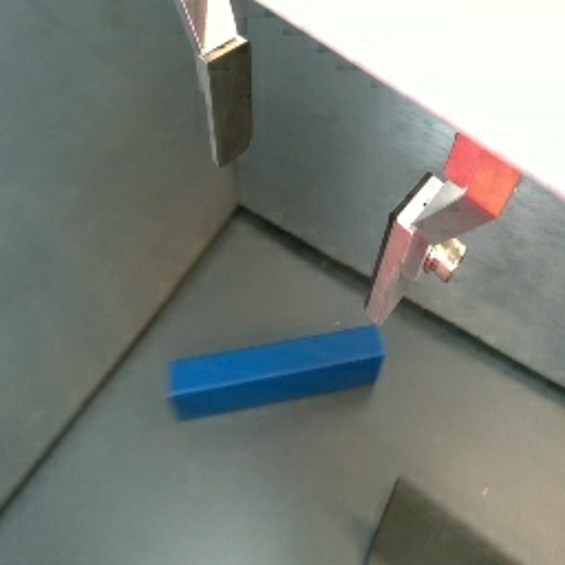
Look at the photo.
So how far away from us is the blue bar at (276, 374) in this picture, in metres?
It's about 0.235 m away.

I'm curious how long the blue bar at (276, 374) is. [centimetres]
14.8 cm or so.

